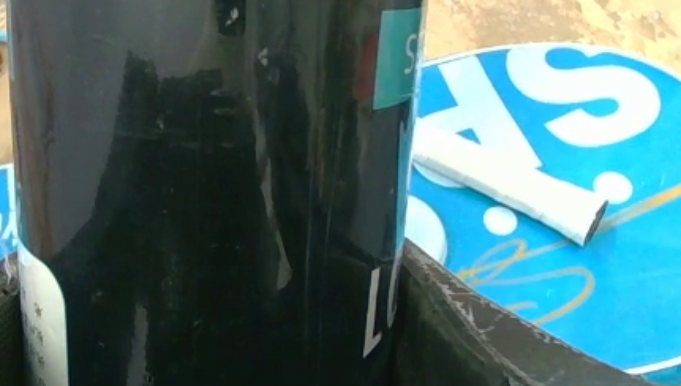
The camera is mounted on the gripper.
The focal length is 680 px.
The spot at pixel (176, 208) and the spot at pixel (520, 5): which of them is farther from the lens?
the spot at pixel (520, 5)

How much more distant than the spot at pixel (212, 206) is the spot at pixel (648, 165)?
34.8 centimetres

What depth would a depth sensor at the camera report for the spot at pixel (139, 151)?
8.0 centimetres

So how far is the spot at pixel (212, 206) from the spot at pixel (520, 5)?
50.7 centimetres

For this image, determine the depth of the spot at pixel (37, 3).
7.9 centimetres

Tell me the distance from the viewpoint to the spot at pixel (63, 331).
9.3 centimetres

